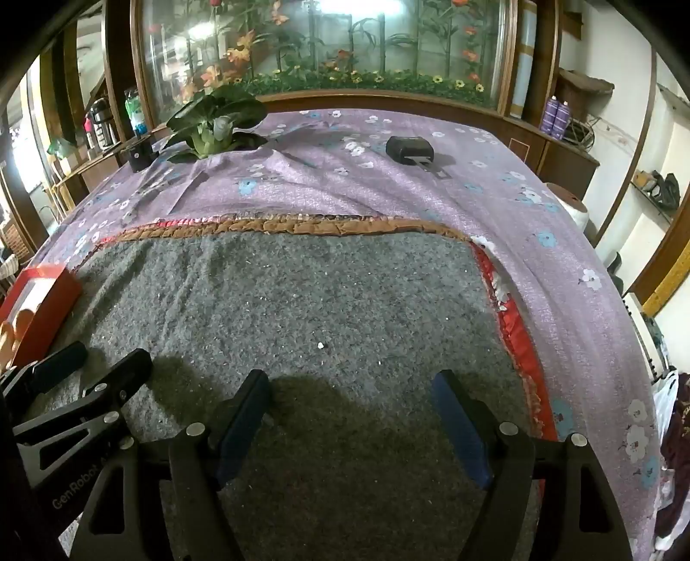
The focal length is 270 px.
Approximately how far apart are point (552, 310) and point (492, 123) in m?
1.287

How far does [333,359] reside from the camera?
126 mm

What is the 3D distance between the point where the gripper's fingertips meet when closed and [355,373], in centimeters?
1.0

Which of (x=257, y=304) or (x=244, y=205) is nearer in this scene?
(x=257, y=304)

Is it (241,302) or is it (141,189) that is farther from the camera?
(141,189)

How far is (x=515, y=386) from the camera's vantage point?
0.364 feet

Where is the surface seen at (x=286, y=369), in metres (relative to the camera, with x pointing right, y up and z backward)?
(-0.029, -0.030, -0.123)

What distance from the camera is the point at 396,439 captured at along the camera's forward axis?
10.2 centimetres

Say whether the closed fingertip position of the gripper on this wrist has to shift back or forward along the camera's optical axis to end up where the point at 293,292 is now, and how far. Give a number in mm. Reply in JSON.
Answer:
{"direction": "forward", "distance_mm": 21}

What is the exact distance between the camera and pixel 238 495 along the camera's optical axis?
0.085 metres

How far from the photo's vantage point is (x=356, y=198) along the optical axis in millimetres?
216

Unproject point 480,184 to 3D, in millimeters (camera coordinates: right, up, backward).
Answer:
(152, 141, -255)

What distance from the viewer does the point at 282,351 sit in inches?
5.06

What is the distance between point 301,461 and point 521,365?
11.8 centimetres

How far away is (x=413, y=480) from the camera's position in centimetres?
9.0

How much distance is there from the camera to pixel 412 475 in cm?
9.2

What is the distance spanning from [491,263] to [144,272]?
0.254 meters

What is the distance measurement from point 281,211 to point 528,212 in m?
0.246

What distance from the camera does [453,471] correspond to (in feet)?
0.299

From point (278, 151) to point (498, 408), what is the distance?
1.180 feet

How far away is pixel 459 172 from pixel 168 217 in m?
0.322

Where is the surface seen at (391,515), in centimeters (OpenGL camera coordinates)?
(1.7, -8.3, -8.1)

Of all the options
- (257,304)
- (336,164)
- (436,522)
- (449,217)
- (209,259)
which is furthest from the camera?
(336,164)

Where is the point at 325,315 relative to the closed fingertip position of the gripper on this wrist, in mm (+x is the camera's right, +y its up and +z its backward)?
(-13, 32, -12)

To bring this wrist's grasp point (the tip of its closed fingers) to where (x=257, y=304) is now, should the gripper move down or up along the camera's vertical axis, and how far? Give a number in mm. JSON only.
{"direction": "up", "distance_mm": 38}

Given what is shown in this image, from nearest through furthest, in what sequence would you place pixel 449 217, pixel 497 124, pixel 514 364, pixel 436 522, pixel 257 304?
1. pixel 436 522
2. pixel 514 364
3. pixel 257 304
4. pixel 449 217
5. pixel 497 124

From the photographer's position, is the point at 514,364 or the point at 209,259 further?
the point at 209,259
